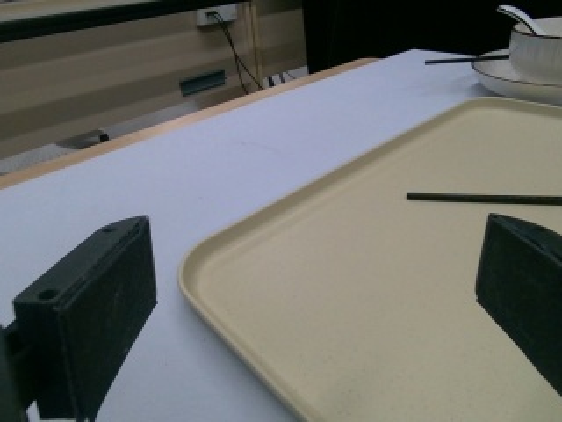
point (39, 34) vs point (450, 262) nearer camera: point (450, 262)
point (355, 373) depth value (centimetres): 16.4
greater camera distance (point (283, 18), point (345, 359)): point (283, 18)
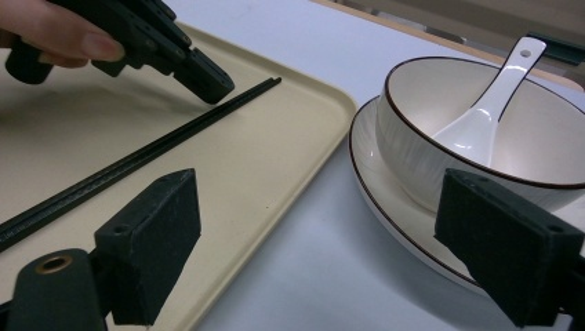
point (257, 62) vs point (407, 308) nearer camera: point (407, 308)
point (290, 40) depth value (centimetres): 35.2
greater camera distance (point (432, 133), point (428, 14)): point (428, 14)
